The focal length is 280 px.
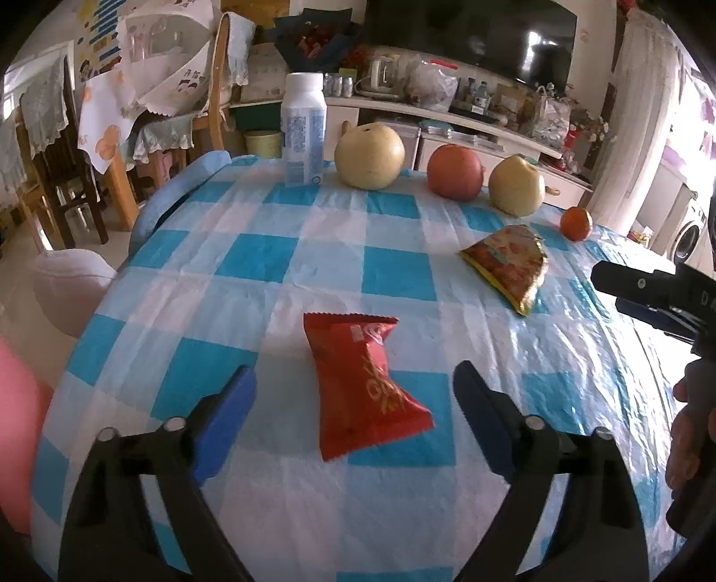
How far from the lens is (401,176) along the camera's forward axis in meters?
0.348

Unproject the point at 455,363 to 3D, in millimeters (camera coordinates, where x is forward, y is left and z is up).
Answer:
(157, -62, -44)

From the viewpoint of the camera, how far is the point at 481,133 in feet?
3.690

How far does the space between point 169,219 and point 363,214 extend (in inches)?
8.32

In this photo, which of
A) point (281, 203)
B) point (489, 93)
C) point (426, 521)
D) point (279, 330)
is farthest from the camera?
point (489, 93)

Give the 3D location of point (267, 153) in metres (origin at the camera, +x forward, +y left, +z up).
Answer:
(1.228, 0.438, 0.706)

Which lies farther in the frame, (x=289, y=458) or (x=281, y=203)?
(x=281, y=203)

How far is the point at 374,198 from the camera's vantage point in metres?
0.292

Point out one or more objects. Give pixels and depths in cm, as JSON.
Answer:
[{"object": "red snack wrapper", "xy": [365, 383], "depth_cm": 12.0}, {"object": "orange", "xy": [576, 224], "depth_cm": 28.3}, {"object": "white bottle", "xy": [303, 130], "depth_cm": 25.0}, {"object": "red apple", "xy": [455, 173], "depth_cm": 28.4}]

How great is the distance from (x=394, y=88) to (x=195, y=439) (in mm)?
1406

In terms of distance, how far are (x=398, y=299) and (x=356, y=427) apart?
10.1 cm

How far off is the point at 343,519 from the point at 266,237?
0.214 meters

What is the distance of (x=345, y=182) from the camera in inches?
12.07

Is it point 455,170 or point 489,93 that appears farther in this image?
point 489,93

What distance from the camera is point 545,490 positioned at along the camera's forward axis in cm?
3.9

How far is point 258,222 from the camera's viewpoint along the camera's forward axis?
242 millimetres

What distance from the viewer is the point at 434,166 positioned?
29.9 centimetres

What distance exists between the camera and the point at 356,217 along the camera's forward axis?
26.0 cm
